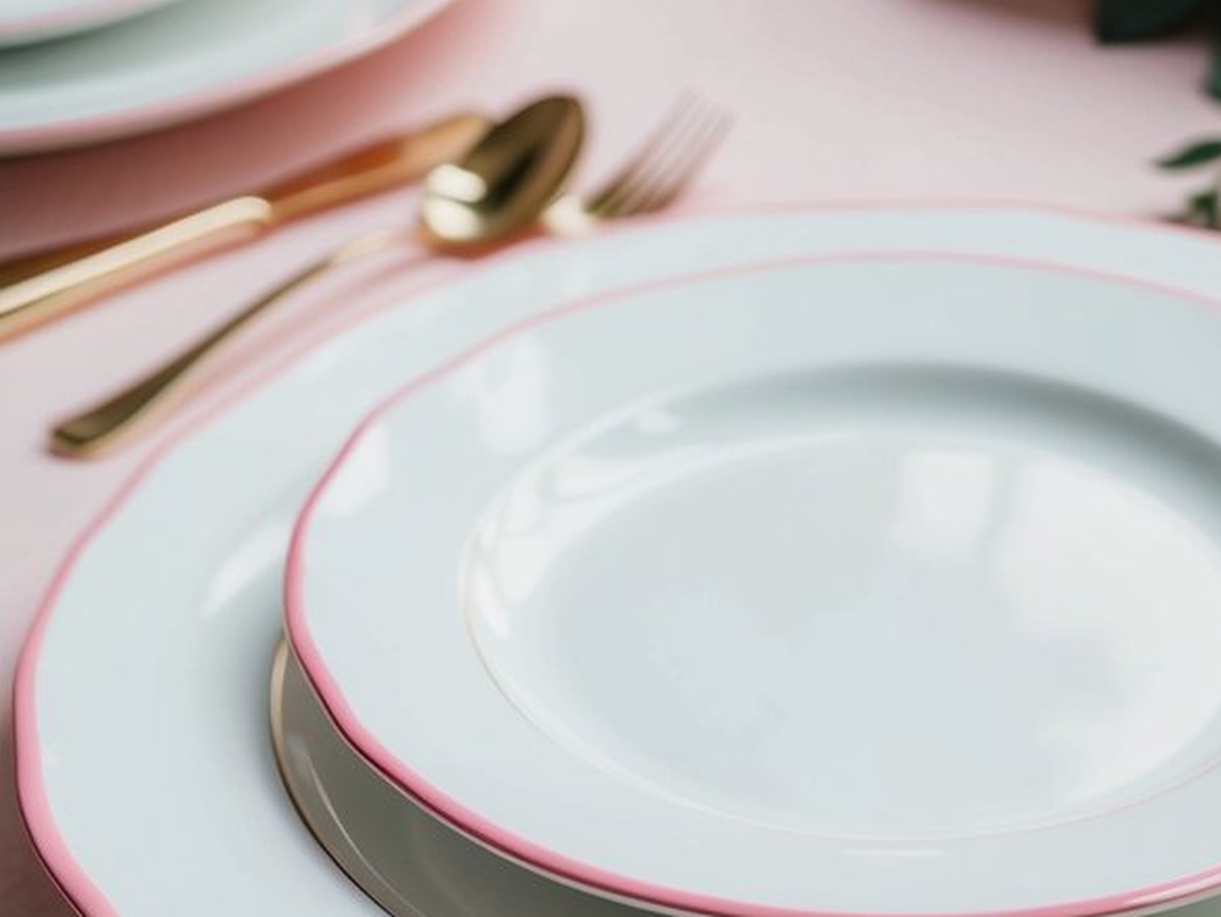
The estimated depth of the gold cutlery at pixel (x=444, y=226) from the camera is 854 millimeters.
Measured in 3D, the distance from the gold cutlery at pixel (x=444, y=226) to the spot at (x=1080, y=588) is 203 millimeters.
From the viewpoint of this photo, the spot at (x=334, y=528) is 698 millimeters away.
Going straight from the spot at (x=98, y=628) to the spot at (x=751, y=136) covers 242 millimeters.
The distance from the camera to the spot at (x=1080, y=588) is 709 millimeters.
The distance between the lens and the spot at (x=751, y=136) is 897 millimeters.
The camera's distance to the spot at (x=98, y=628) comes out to 703 millimeters.
